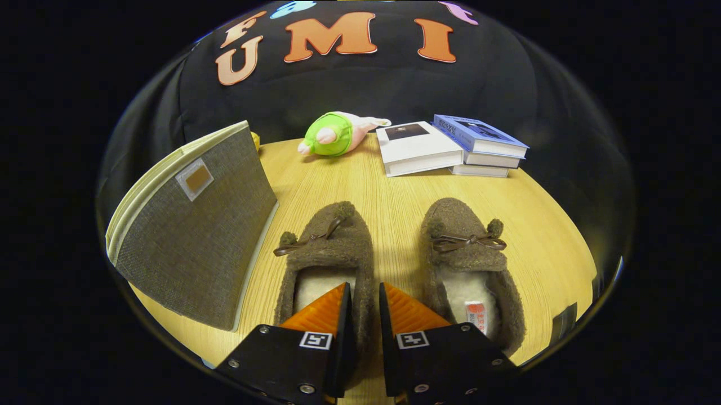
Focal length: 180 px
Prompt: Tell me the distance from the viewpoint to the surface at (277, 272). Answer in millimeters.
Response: Roughly 188 millimeters.

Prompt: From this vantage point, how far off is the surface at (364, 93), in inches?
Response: Roughly 21.7 inches.

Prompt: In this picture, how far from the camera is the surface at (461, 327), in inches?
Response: Roughly 2.5 inches.

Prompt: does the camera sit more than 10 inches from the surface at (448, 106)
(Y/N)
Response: Y.

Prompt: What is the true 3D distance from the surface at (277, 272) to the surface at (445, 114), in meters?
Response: Roughly 0.782 meters.

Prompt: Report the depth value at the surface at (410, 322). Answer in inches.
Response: Roughly 3.3 inches.

